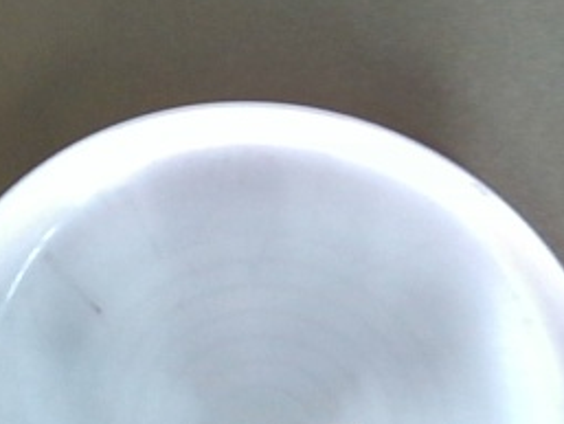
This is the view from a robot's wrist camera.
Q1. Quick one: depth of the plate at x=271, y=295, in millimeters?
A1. Approximately 224 millimeters.

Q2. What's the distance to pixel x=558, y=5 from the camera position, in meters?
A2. Around 0.206 meters.

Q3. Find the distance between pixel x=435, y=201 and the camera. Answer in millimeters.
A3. Estimated at 208 millimeters.

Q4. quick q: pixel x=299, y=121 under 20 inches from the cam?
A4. Yes

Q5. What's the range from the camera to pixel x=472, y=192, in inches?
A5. 7.8 inches from the camera.

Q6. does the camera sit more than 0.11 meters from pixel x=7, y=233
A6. Yes

